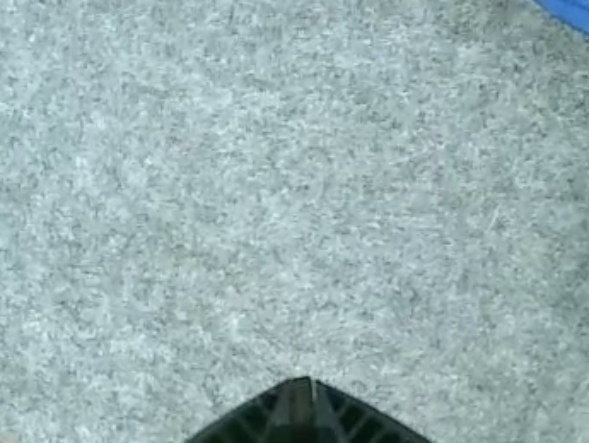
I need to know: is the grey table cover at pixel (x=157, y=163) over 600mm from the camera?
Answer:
no
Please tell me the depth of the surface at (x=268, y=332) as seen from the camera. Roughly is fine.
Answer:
The surface at (x=268, y=332) has a depth from the camera of 262mm.
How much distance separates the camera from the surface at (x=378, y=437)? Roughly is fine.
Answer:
In this image, the depth of the surface at (x=378, y=437) is roughly 109mm.
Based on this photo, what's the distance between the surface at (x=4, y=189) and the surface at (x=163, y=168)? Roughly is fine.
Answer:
A string stretched from the surface at (x=4, y=189) to the surface at (x=163, y=168) would measure 67mm.
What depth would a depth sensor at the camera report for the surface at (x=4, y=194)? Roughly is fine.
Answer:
The surface at (x=4, y=194) has a depth from the camera of 299mm.
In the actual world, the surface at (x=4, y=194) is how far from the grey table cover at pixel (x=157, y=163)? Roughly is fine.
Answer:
The grey table cover at pixel (x=157, y=163) lies at a distance from the surface at (x=4, y=194) of about 65mm.
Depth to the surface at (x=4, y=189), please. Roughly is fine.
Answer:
The surface at (x=4, y=189) appears at a camera distance of 299mm.
